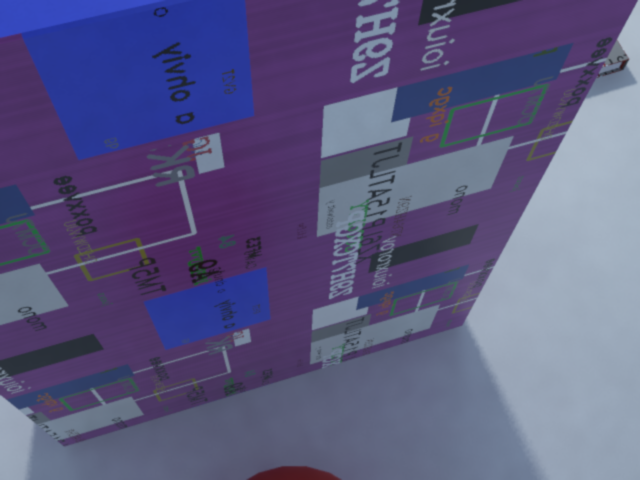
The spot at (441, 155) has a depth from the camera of 259 millimetres.
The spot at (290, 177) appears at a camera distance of 242 millimetres.
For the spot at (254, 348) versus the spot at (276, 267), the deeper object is the spot at (254, 348).
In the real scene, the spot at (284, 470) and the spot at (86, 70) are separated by 228 millimetres, point to point.
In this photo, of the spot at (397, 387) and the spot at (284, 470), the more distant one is the spot at (397, 387).
